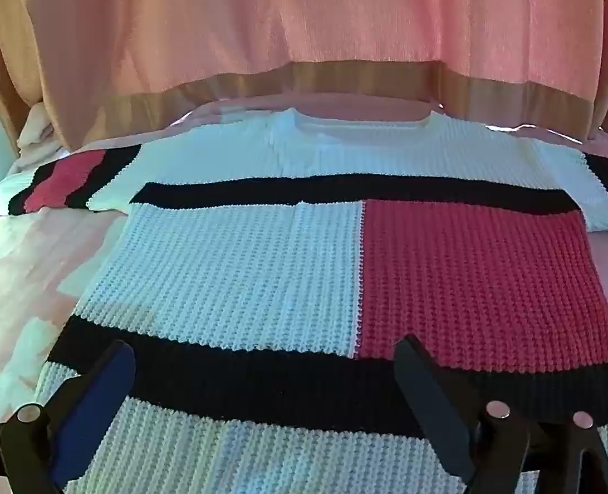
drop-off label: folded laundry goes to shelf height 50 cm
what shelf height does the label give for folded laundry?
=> 50 cm
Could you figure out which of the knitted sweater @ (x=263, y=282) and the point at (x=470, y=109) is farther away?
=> the point at (x=470, y=109)
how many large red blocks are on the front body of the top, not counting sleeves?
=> Just one
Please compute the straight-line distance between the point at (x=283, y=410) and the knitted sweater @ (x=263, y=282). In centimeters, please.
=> 9.2 cm
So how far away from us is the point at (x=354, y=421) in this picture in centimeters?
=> 15.9 cm
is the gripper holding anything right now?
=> No, the gripper is open and isn't holding anything.
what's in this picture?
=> A white, black and red color-block knit sweater is laid flat in front of a pink curtain, with two dark gripper fingers in the foreground.
